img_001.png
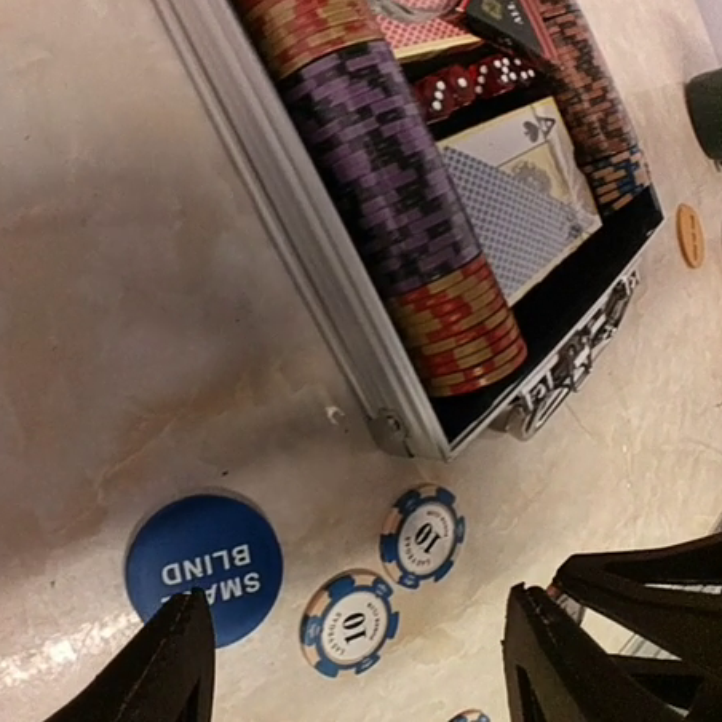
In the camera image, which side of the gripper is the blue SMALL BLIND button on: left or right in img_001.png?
Left.
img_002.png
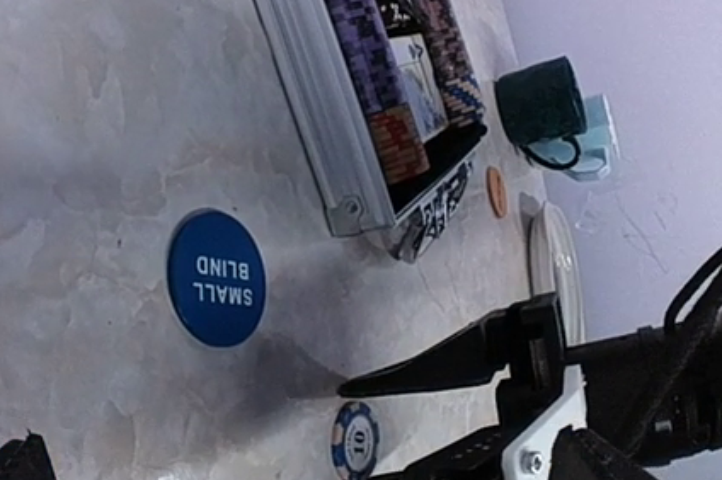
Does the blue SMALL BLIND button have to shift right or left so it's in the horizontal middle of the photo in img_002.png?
Right.
